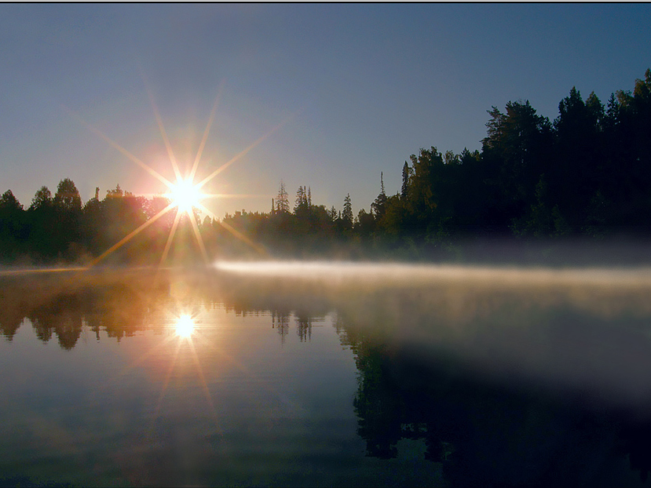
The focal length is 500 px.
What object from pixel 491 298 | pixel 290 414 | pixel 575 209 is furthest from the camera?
pixel 575 209

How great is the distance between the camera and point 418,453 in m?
7.07

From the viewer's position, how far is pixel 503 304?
2346 cm

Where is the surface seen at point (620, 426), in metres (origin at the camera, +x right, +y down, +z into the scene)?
(4.71, 2.92, 8.05)

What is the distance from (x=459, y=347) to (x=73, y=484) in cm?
993

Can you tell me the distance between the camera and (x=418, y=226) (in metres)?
76.8

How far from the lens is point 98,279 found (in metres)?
49.9

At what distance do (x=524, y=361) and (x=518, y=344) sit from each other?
2016mm

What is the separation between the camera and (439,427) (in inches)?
314

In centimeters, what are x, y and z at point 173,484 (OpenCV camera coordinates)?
(-183, 290, 600)

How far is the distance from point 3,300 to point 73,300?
430cm

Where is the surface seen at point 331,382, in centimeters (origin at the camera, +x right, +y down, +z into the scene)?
(13, 282, 1020)

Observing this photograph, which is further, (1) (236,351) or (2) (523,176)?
(2) (523,176)

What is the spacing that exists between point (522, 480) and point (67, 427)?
21.8 feet

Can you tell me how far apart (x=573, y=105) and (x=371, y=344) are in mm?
46188

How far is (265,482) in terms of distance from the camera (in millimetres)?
6137

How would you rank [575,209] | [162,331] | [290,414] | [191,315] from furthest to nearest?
[575,209] → [191,315] → [162,331] → [290,414]

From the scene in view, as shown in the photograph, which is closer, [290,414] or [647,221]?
[290,414]

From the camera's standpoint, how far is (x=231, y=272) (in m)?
62.8

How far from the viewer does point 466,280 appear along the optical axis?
4262 cm

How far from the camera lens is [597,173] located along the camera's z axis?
45.2m

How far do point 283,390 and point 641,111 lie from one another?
146 feet

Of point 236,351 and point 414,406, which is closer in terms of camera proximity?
point 414,406
